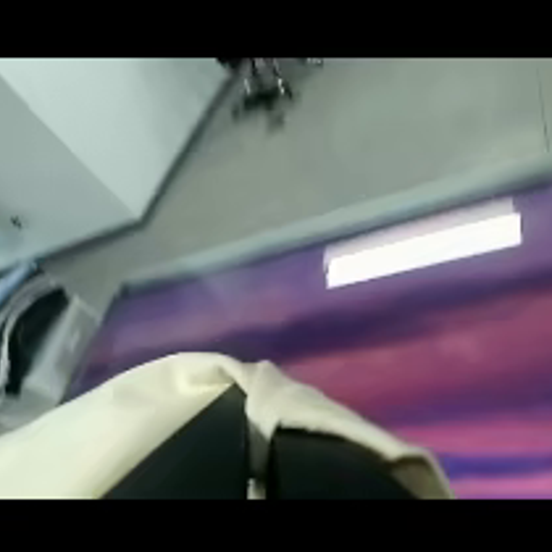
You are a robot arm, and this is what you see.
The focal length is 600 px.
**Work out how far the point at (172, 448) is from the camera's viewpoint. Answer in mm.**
I'd say 115 millimeters.

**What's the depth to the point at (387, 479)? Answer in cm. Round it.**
10 centimeters, roughly.

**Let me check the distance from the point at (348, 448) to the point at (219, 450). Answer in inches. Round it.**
Close to 1 inch.

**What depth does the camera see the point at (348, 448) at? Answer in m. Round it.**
I'd estimate 0.12 meters.

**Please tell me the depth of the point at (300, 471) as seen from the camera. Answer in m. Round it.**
Depth: 0.11 meters.

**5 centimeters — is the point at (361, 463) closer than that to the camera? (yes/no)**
no

